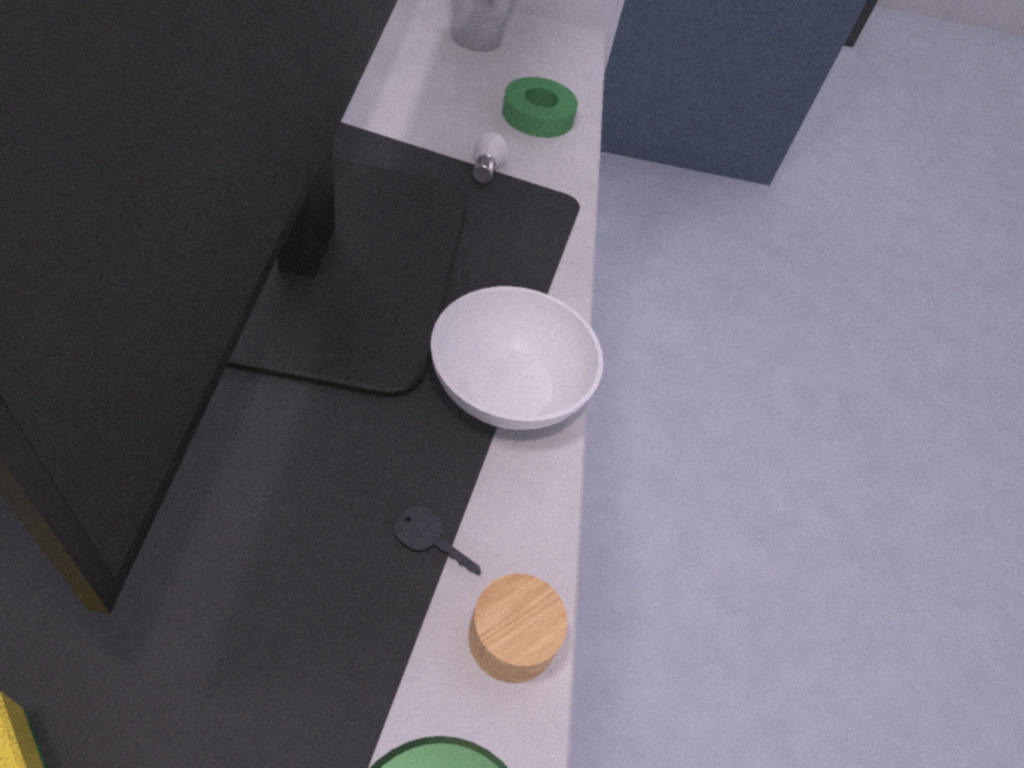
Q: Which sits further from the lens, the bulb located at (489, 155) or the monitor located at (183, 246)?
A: the bulb
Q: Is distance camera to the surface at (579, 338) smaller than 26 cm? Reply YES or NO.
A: NO
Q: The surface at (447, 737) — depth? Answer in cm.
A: 33.8 cm
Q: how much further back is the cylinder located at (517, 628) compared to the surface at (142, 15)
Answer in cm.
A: 16.4 cm
